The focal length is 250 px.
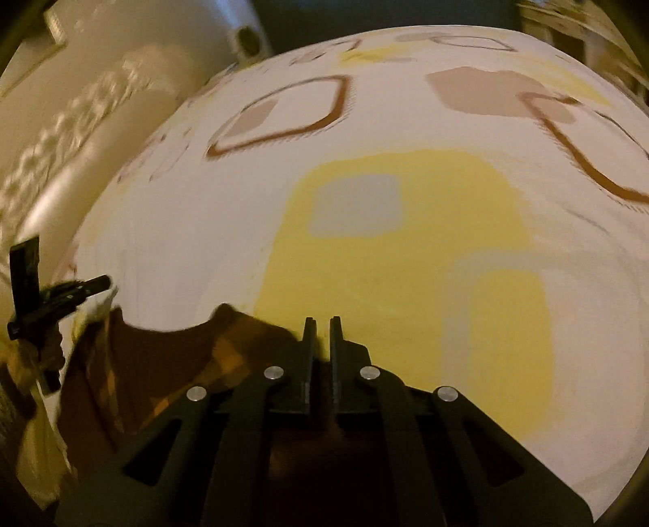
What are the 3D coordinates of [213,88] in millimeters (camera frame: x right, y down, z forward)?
(-582, -914, 967)

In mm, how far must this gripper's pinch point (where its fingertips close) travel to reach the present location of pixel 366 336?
21

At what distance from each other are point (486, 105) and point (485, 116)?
0.112ft

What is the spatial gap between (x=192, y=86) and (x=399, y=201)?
163.7 centimetres

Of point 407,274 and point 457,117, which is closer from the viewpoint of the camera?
point 407,274

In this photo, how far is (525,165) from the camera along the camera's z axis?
0.470 feet

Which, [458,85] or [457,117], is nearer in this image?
[457,117]

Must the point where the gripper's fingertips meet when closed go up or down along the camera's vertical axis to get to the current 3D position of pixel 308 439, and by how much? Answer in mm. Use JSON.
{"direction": "down", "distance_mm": 46}

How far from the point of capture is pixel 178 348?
6.16 inches

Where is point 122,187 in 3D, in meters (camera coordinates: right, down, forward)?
(-0.650, -0.245, 0.578)

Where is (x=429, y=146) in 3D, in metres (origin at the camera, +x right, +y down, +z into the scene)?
(0.093, -0.104, 0.191)

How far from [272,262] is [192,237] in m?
0.123

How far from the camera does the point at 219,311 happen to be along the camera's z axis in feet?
0.542

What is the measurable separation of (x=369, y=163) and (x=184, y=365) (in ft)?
0.718

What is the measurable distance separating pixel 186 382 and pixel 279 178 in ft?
0.652

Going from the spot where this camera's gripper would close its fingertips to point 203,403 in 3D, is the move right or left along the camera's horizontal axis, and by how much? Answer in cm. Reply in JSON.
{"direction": "left", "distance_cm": 3.7}

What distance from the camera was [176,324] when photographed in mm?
180

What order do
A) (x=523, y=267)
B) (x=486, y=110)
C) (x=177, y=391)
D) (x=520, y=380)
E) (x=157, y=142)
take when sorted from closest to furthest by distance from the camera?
(x=520, y=380), (x=523, y=267), (x=177, y=391), (x=486, y=110), (x=157, y=142)

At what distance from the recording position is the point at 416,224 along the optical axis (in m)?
0.154

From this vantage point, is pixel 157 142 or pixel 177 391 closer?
pixel 177 391

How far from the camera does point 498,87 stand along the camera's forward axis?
0.708ft

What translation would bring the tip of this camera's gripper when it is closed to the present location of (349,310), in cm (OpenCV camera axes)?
(1.3, -0.9, 1.0)

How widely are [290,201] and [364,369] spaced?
0.164m

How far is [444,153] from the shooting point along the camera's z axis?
0.590 feet

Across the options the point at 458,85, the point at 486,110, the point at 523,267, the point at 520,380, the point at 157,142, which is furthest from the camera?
the point at 157,142

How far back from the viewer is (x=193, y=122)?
611mm

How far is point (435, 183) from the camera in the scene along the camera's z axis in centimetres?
16.6
